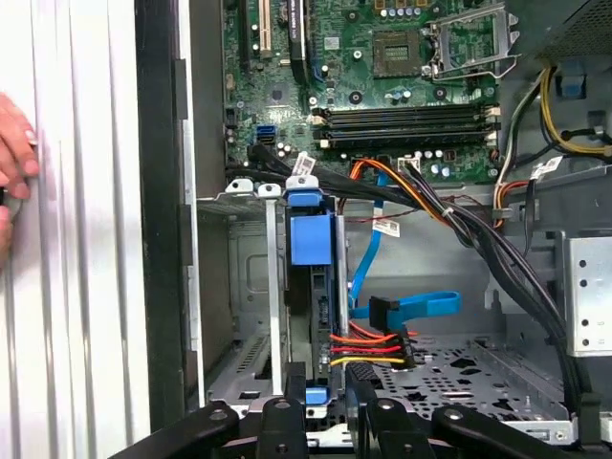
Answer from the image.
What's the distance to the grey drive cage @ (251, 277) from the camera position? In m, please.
About 0.361m

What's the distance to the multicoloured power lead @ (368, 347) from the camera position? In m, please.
About 0.207m

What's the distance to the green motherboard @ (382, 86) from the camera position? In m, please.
About 0.343m

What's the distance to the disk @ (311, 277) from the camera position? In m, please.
About 0.209m

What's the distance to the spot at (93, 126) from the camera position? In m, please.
About 0.379m

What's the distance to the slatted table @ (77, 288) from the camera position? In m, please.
About 0.379m

